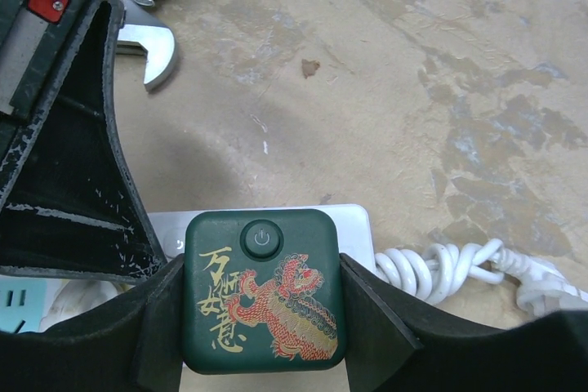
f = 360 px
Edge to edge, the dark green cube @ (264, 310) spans 5.4 centimeters.
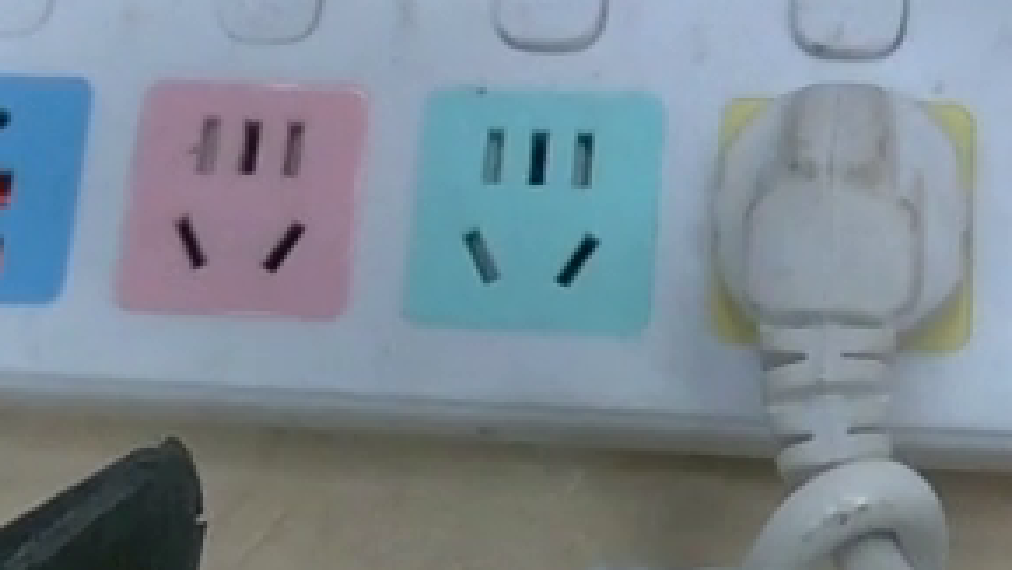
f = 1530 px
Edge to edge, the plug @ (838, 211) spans 3.1 centimeters.
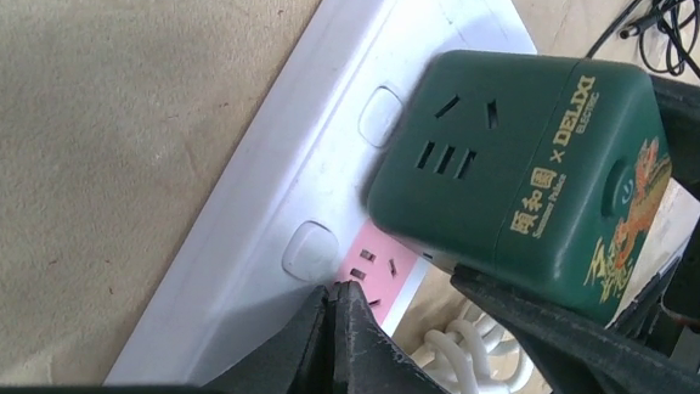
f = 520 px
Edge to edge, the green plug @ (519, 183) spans 7.2 centimeters.
